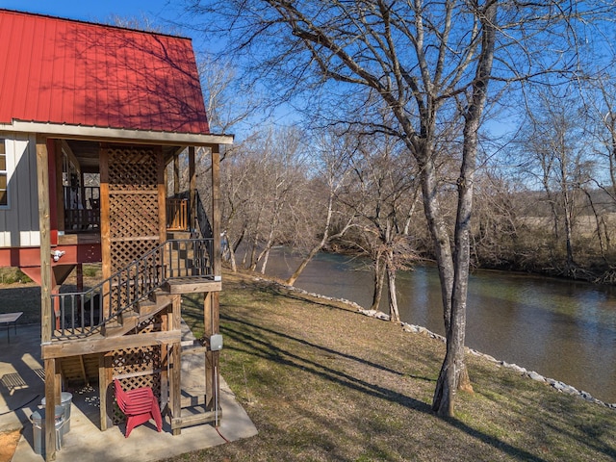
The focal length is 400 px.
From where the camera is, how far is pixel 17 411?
6.52m

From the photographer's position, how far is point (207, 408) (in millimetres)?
6359

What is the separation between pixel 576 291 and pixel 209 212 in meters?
21.5

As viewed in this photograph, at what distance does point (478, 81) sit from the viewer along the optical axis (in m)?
6.81

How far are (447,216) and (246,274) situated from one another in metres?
11.3

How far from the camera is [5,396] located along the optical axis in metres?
7.04

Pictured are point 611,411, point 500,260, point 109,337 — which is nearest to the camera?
point 109,337

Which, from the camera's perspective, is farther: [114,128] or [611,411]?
[611,411]

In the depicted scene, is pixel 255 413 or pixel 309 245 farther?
pixel 309 245

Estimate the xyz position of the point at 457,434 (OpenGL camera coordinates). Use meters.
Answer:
(2.34, -3.18, -6.28)

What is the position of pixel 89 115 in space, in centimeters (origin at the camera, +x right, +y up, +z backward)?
(-357, 189, -655)

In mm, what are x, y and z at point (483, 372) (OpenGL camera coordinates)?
(4270, -3451, -9773)

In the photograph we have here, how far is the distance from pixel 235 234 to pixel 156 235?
19.6 m

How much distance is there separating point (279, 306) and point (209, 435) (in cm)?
889

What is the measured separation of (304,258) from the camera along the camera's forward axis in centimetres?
2158

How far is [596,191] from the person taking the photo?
26250 millimetres

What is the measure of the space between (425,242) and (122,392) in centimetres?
1748

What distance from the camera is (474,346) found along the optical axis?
531 inches

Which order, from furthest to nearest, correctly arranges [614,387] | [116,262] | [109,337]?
1. [614,387]
2. [116,262]
3. [109,337]

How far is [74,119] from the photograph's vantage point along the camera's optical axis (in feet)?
21.1

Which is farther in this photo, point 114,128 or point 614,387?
point 614,387

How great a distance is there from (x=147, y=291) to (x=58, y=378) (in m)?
1.67

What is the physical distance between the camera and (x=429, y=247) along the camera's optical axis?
21094mm
